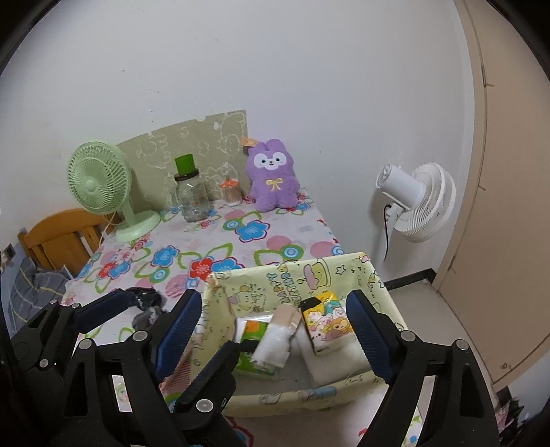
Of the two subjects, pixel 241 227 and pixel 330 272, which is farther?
pixel 241 227

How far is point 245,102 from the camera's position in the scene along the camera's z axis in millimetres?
545

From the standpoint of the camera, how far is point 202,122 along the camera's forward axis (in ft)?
1.838

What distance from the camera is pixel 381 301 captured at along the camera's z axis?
19.3cm

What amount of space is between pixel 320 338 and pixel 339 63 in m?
0.737

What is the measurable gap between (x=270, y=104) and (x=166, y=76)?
1.143ft

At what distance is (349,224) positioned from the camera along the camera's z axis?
820 mm

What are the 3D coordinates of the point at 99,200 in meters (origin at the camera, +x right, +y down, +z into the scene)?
(-0.460, -0.092, 0.416)

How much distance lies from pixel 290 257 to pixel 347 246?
554 millimetres

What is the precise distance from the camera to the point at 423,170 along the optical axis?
0.571 metres

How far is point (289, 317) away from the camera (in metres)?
0.237

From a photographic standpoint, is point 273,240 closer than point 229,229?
Yes

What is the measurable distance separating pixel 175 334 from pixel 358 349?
8.13 inches

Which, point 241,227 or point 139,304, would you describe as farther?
point 241,227

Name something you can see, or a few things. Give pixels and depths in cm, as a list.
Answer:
- purple bunny (273, 175): 55.5 cm
- green pack (256, 338): 23.3 cm
- white roll (275, 346): 20.5 cm
- tissue pack (327, 321): 21.9 cm
- flowery table (240, 248): 45.2 cm
- yellow cloth box (343, 275): 25.6 cm

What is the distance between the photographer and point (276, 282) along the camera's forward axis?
0.250 m

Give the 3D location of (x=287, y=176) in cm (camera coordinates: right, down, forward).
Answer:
(3.9, -16.4, 56.8)

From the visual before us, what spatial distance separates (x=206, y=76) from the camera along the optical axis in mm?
481
